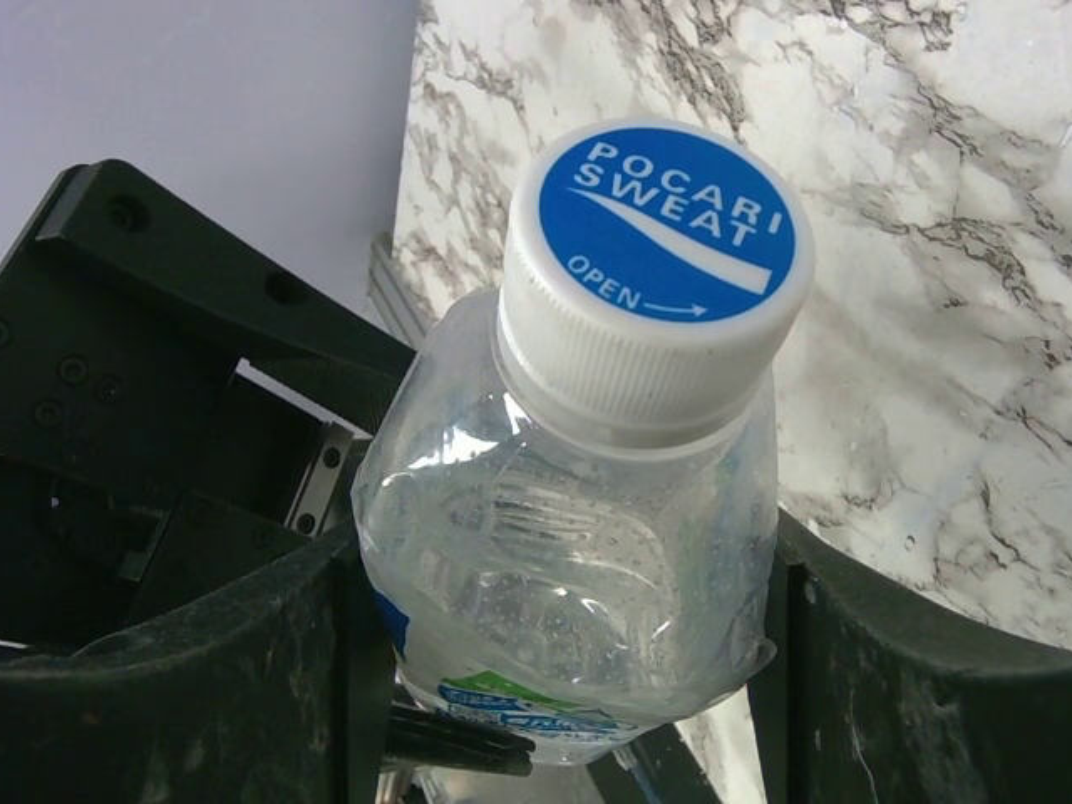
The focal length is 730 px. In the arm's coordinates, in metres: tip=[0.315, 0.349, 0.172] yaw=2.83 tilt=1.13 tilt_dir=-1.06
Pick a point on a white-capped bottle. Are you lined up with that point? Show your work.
White-capped bottle: at (565, 489)
Spot straight below the gripper: (984, 406)
Offset right in the picture ≈ 0.050 m (measured in the arm's xy plane; from this camera angle, the point appears left of the landing spot)
Offset up in the picture ≈ 0.021 m (measured in the arm's xy plane; from this camera angle, the point appears below the landing spot)
Picture right, in the arm's axes = (cos(yaw), sin(yaw)) = (cos(2.83), sin(2.83)) = (-0.952, 0.307)
Picture up, in the arm's axes = (-sin(yaw), cos(yaw)) = (-0.307, -0.952)
Move = offset right × picture right + offset up × picture up = 0.050 × (-0.952, 0.307) + 0.021 × (-0.307, -0.952) = (-0.054, -0.005) m
Goal = tip + move = (0.315, 0.349) + (-0.054, -0.005) = (0.261, 0.344) m
Length of the move = √((-0.054)² + (-0.005)²) = 0.054 m
Lined up (within 0.02 m)? 0.054 ≥ 0.02, so no
